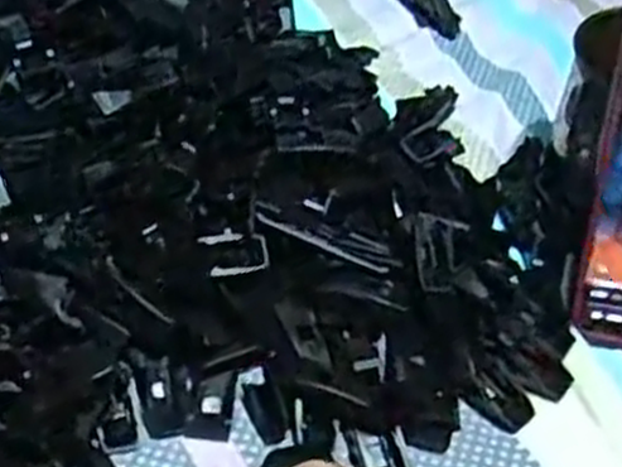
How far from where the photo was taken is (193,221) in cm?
42.5

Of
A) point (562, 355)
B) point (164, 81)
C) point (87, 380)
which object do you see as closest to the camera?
point (87, 380)

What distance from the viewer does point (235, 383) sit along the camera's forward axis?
40.7 centimetres

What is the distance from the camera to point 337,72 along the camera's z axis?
51.5cm

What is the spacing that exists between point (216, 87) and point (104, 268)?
114 millimetres

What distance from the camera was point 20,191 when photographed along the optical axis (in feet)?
1.371

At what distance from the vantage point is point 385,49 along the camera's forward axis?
0.623 meters

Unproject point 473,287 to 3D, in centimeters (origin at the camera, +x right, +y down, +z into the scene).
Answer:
(7.2, 2.4, 42.8)

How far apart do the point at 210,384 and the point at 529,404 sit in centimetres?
13.7

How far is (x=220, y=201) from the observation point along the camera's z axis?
432 millimetres

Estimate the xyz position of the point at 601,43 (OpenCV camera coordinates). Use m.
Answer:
(0.134, -0.088, 0.448)

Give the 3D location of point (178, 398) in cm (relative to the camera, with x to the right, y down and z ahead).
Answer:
(-5.5, 6.9, 40.2)

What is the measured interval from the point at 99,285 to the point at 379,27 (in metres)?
0.315

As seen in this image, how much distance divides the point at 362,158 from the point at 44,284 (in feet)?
0.540

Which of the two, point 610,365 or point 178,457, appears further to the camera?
point 610,365

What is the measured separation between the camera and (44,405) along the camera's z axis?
0.371m

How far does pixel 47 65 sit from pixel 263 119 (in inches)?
4.17

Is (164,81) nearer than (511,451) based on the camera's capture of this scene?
No

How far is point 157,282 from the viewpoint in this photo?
16.19 inches

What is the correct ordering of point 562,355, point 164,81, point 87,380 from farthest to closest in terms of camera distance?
1. point 164,81
2. point 562,355
3. point 87,380

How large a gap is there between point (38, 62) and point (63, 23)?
0.097ft

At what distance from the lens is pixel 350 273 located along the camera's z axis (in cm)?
42.7

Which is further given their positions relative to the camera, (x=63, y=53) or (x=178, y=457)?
(x=63, y=53)
